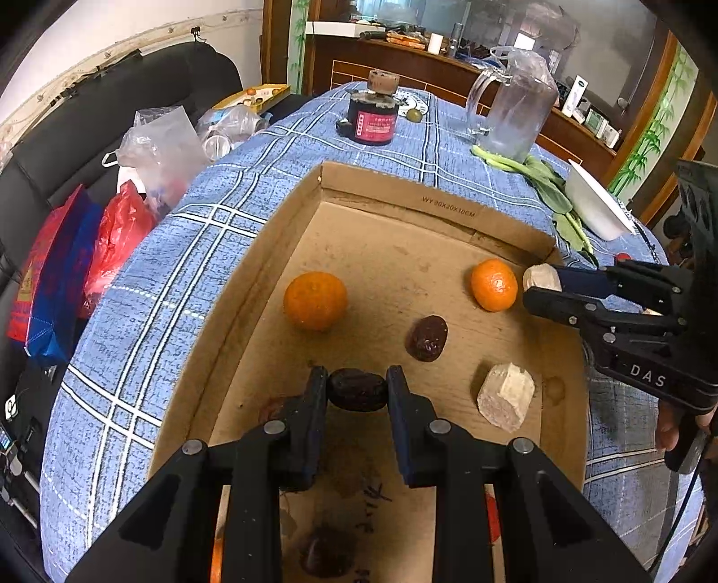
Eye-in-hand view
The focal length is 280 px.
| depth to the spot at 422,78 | 66.7 cm. |
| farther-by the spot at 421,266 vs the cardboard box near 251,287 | 4.9 cm. |
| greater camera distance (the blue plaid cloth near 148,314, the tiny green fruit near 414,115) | The tiny green fruit. |
